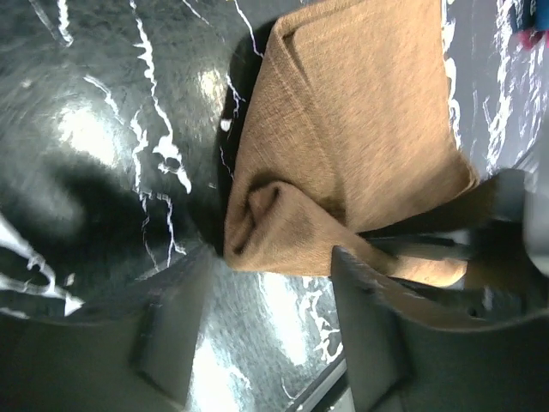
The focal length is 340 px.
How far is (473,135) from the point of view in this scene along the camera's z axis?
0.35 meters

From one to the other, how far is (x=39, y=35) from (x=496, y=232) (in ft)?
0.60

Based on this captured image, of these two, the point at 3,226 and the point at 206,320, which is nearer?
the point at 3,226

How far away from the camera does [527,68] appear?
0.42 meters

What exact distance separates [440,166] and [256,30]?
21.4 centimetres

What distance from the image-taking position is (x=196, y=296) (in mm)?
116

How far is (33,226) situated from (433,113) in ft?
0.93

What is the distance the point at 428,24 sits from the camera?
0.804ft

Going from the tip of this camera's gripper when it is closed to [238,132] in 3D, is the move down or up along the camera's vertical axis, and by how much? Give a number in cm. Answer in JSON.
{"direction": "up", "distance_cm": 5.7}

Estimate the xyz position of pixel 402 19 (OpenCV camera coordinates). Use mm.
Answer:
(85, -128, 223)

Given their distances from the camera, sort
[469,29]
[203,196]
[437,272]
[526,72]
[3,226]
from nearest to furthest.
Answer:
1. [3,226]
2. [203,196]
3. [437,272]
4. [469,29]
5. [526,72]

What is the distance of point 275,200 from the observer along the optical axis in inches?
6.26

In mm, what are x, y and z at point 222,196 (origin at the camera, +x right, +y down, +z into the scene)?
(-26, -6, 164)

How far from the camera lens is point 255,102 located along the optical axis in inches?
6.17

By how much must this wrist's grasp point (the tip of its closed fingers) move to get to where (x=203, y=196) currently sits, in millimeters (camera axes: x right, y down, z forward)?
(-32, -25, 8)

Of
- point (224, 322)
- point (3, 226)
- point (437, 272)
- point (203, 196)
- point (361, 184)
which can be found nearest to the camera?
point (3, 226)

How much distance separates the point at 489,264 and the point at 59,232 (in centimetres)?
18.4

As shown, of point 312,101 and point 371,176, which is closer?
point 312,101

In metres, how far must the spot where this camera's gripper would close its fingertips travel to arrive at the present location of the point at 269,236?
0.01

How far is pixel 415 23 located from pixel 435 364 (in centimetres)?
24.8

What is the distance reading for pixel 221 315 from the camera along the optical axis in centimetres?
17.8

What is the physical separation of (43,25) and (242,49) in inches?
3.08

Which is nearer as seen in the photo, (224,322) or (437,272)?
(224,322)

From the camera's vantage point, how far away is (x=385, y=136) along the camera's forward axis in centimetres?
23.9

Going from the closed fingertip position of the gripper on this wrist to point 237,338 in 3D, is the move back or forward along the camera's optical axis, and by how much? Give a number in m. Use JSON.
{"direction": "forward", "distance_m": 0.040}

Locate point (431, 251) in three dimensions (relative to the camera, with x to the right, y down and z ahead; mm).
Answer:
(88, 24, 187)

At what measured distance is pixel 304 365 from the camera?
0.771ft
